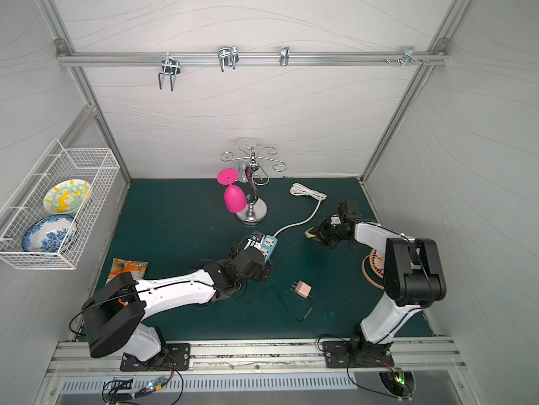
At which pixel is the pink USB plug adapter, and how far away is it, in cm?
(301, 287), 86.6 cm
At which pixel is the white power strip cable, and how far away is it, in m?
(296, 189), 1.159 m
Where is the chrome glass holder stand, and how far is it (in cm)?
(255, 211), 112.0 cm
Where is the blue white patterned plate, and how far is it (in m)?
(47, 234), 0.635 m
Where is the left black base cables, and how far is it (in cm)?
(110, 397), 68.7 cm
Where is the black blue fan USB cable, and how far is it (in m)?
(276, 288), 0.885 m
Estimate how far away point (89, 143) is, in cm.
96.6
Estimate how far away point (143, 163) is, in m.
1.184
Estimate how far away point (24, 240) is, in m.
0.588
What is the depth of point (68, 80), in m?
0.855
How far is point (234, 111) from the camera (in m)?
0.998
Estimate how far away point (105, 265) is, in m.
0.934
